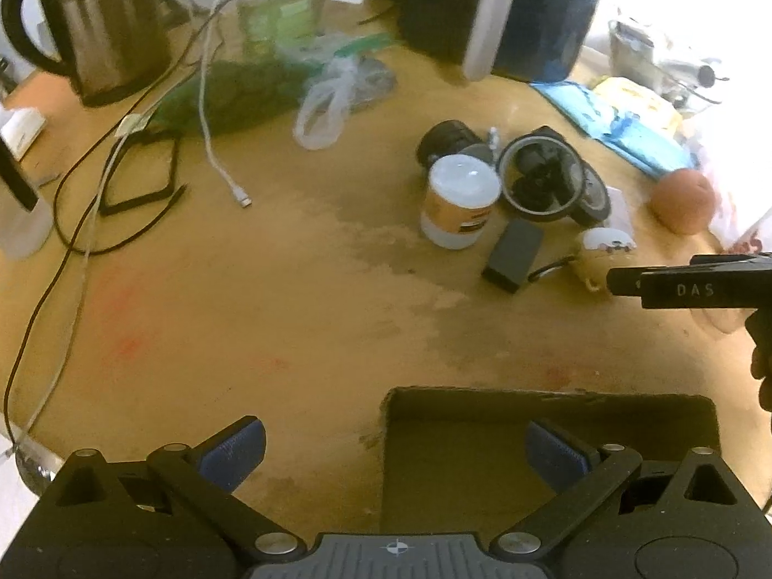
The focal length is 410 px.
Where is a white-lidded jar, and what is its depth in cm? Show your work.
Location: (463, 192)
Opposite edges: (427, 187), (489, 216)
Apparent span = sqrt((489 - 427)^2 + (216 - 187)^2) = 68 px
Actual span ≈ 5.1 cm
Depth = focal length * actual span / apparent span = 410 * 5.1 / 68 = 30.8 cm
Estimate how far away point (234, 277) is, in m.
0.303
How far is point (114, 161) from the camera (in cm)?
32.8
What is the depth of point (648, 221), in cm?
38.6
